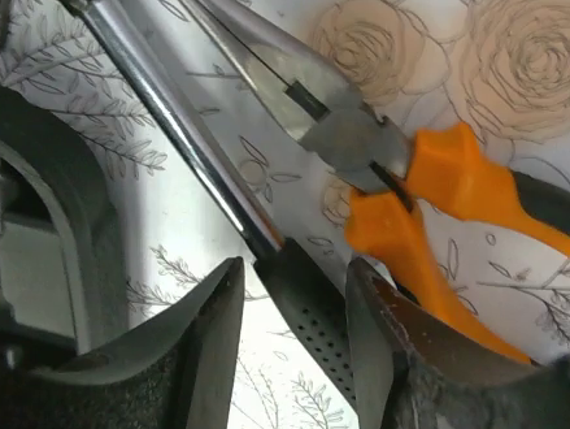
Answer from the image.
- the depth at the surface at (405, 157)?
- 11.7 cm
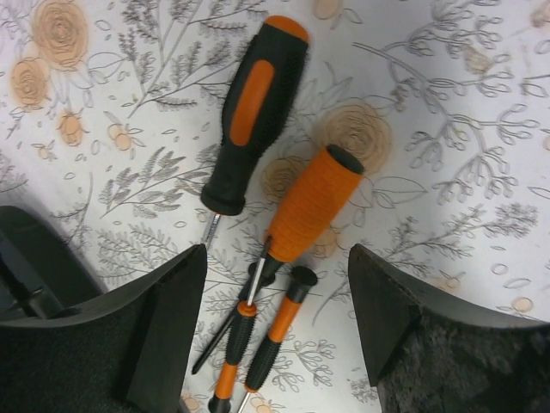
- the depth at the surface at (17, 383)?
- 4.8 cm
